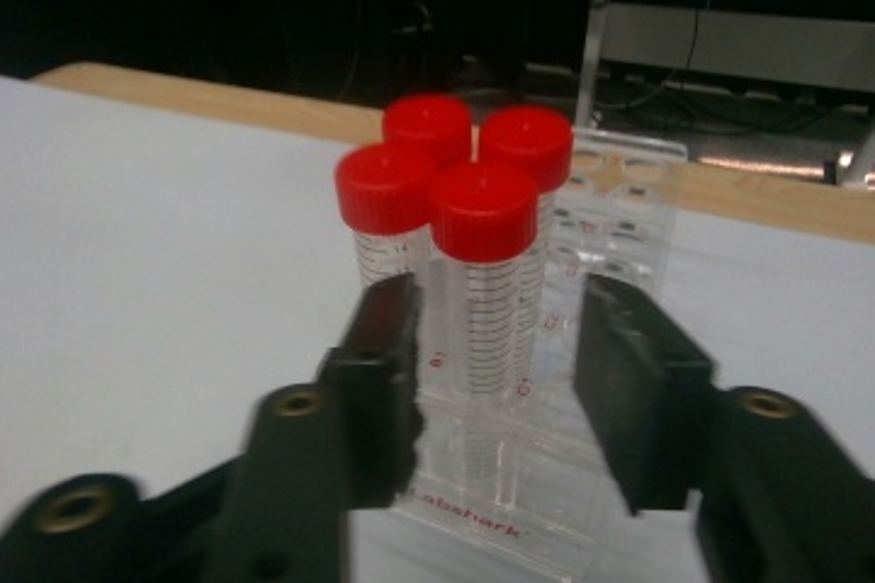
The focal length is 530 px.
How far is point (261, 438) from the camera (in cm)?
6.3
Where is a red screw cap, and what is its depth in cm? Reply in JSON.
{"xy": [523, 134], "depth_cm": 11.4}
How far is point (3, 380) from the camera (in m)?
0.232
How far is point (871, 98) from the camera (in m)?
1.665
